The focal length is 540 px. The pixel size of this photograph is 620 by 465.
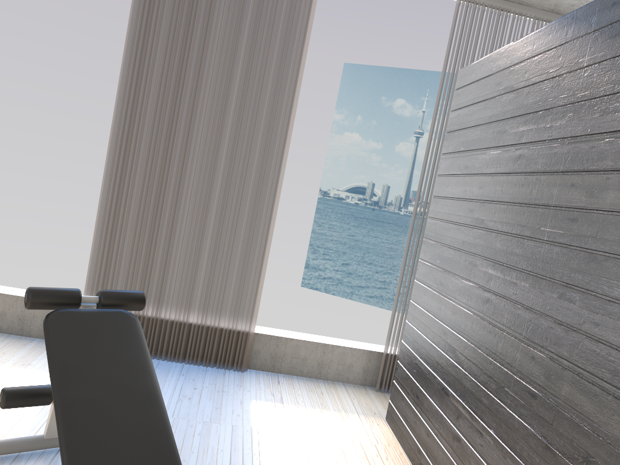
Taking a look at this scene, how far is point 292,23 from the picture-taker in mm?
3441

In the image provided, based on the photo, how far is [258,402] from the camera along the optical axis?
3172 mm

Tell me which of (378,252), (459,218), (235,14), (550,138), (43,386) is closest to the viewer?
(550,138)

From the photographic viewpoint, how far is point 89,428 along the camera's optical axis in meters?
1.65

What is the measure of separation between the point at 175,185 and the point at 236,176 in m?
0.39

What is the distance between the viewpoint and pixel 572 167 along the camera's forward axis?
6.13 ft

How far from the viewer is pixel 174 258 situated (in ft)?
11.5

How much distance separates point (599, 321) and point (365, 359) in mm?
2341

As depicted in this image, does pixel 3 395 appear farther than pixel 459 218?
No

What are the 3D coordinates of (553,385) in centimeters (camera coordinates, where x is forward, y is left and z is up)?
(175, -80, -50)

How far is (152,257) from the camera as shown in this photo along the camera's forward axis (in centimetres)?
348

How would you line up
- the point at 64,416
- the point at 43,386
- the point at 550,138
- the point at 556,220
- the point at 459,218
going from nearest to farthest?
1. the point at 64,416
2. the point at 556,220
3. the point at 550,138
4. the point at 43,386
5. the point at 459,218

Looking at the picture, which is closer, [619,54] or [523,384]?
[619,54]

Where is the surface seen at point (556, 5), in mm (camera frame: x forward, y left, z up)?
(3487, -1598, 1473)

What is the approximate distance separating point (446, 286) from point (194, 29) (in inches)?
86.9

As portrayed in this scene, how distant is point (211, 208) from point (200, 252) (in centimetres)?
30

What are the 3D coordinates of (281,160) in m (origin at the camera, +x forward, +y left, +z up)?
(3.52, 0.18, 0.47)

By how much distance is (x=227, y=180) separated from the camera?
3486 millimetres

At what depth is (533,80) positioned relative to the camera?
2.25 meters

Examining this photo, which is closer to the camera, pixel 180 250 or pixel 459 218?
pixel 459 218

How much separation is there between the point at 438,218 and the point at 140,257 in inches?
74.3

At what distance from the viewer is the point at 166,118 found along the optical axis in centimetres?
343

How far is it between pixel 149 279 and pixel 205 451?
1.35 metres
